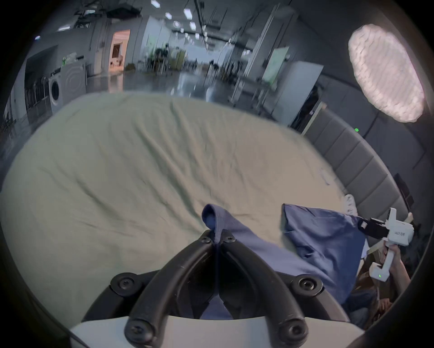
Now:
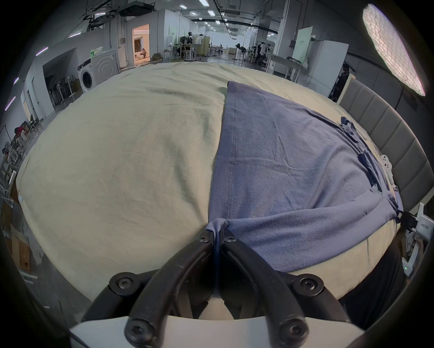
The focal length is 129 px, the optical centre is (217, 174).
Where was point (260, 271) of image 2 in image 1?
on the gripper
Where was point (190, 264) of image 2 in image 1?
on the gripper
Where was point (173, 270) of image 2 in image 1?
on the gripper
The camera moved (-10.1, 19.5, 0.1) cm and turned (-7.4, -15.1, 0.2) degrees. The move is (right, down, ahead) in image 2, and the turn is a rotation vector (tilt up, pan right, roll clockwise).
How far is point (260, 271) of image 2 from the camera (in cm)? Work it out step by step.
Same point in image 1: it moves with the camera, so can't triangulate
Depth by eye: about 5.3 cm
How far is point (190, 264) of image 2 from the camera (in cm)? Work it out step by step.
Same point in image 1: it moves with the camera, so can't triangulate
Depth by eye: about 6.0 cm
